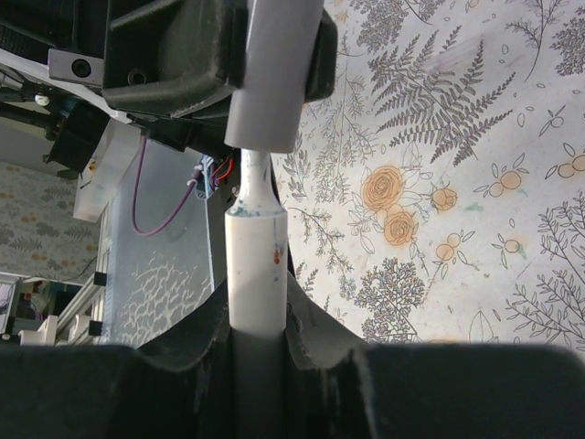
Operator: Can you tell me whether point [192, 250] or the white pen at [255, 260] is closer to the camera? Use a full sentence.
Robot: Of point [192, 250] and the white pen at [255, 260], the camera is closer to the white pen at [255, 260].
Operator: How far does point [237, 97] lie from the point of view of this shot? Measure in centimetres. Use a full sentence.
Robot: The estimated depth of point [237, 97] from the camera is 6.9 cm.
Operator: how far away is the grey pen cap at [272, 82] from the camera in this shot
Measure in centimetres. Use a full sentence.
Robot: The distance between the camera and the grey pen cap at [272, 82] comes out to 6.7 cm.
Operator: Along the viewing direction, how far away is point [206, 224]? Measure in centimetres. Use a full sentence.
Robot: From the look of it, point [206, 224] is 53.6 cm from the camera.
Operator: What's the camera's distance to point [553, 224]? Measure in centimetres. Use a full sentence.
Robot: Seen from the camera, point [553, 224] lies at a depth of 23.7 cm.
Operator: Could you work out the distance between the grey pen cap at [272, 82] and the white pen at [255, 260]? Measure in centimetres. Use a full sentence.
Robot: The actual distance between the grey pen cap at [272, 82] and the white pen at [255, 260] is close to 3.7 cm.
Operator: Checking: how far is point [559, 19] from my camera right now? Measure in centimetres. Use a full sentence.
Robot: In this image, the depth of point [559, 19] is roughly 26.8 cm.
